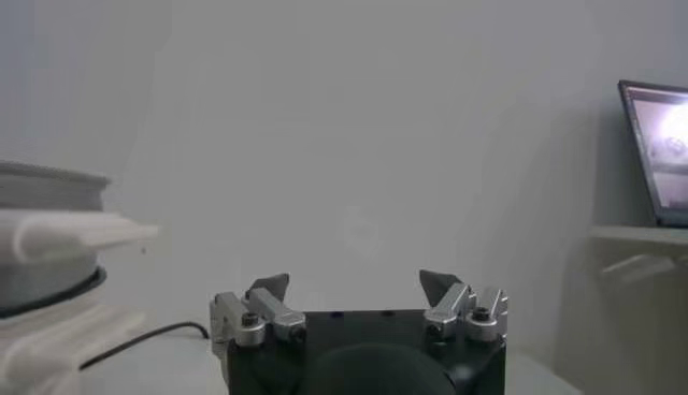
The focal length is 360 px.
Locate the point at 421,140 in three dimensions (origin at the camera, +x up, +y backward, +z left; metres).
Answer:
(0.103, -0.573, -0.122)

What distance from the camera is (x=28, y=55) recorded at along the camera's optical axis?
0.515 metres

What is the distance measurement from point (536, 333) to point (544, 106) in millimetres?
384

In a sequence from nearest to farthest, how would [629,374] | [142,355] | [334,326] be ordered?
1. [334,326]
2. [142,355]
3. [629,374]

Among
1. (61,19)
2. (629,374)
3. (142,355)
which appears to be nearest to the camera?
(142,355)

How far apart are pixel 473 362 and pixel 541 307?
0.544 meters

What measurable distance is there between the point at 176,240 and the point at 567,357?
66.7 centimetres

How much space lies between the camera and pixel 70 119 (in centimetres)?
52.2

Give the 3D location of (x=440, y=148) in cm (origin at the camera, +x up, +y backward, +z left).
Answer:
(9.0, -57.7, -15.3)

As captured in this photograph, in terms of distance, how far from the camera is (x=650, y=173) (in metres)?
0.536

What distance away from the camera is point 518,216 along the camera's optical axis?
0.590m

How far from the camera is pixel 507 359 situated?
0.553 meters

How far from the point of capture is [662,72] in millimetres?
630

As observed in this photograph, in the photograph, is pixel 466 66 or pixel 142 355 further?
pixel 466 66

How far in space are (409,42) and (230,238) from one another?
0.422 meters

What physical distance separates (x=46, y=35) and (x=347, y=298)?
1.959ft

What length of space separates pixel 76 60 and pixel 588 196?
847 mm

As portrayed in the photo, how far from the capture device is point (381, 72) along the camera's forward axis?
1.856 ft

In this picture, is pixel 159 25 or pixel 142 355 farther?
pixel 159 25

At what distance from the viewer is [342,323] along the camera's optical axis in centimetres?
16.4

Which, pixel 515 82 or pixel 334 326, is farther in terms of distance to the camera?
pixel 515 82

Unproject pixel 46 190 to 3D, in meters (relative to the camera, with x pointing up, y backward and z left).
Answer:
(0.007, -0.190, 0.162)

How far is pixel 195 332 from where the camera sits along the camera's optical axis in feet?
1.772
